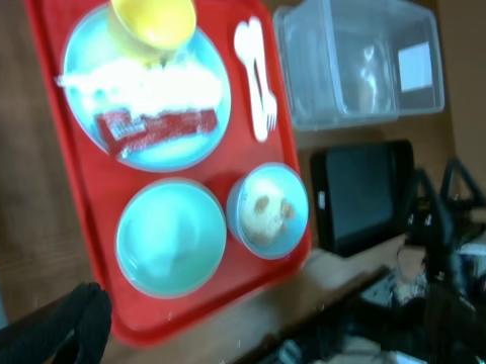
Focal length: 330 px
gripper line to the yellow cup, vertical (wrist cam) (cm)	up: 7.0
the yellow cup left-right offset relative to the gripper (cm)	left: 11.0
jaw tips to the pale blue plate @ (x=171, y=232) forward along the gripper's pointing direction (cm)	24.9
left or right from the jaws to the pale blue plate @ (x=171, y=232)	left
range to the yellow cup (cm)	30.9
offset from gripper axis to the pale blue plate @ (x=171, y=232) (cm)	left: 11.2; down: 15.0
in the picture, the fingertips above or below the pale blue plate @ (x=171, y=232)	below
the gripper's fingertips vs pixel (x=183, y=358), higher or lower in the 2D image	higher
